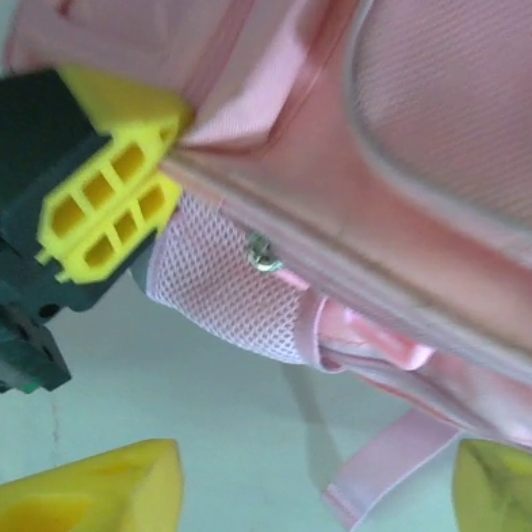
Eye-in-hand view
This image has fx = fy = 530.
Is the loose pink strap at (402, 464) neither left of the centre nor in the exact middle of the photo? Answer: yes
Suppose someone pokes the loose pink strap at (402, 464) so it slides left in the picture; does it go away from the centre or toward the centre of the frame? Answer: toward the centre
